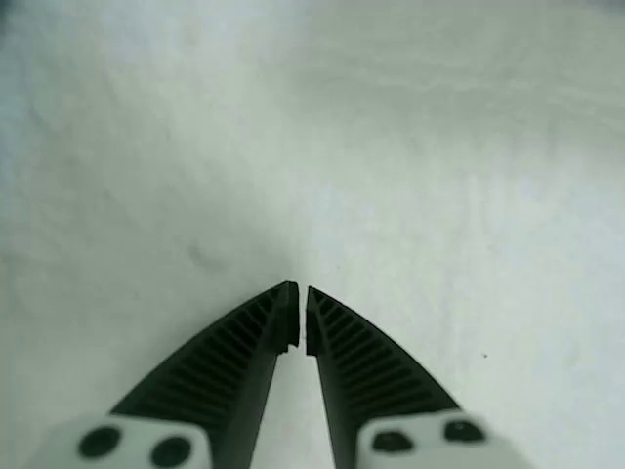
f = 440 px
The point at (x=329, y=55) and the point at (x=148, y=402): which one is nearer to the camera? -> the point at (x=148, y=402)
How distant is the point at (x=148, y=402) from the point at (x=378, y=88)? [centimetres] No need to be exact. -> approximately 10 centimetres
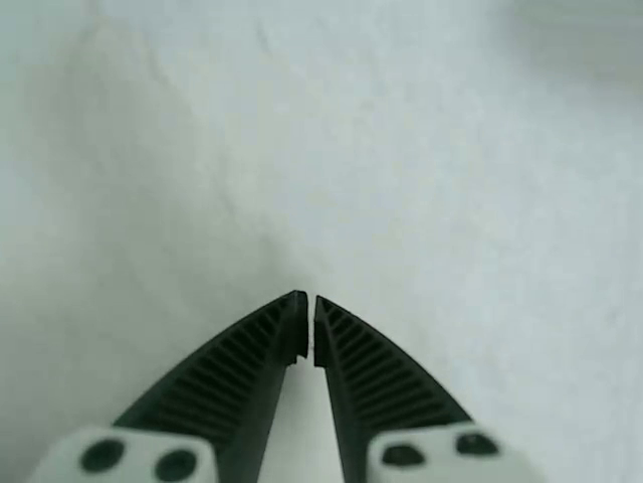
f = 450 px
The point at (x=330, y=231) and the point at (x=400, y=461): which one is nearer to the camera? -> the point at (x=400, y=461)
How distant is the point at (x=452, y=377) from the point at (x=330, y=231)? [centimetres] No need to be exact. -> approximately 6 centimetres
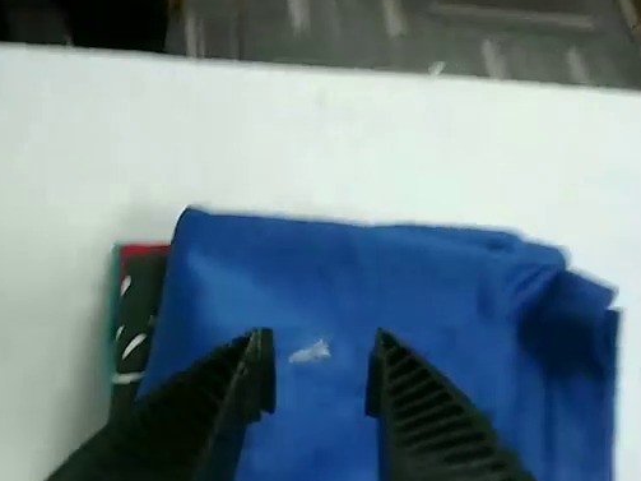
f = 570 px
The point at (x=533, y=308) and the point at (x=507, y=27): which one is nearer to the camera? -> the point at (x=533, y=308)
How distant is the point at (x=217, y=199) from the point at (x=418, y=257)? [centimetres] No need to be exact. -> approximately 11 centimetres
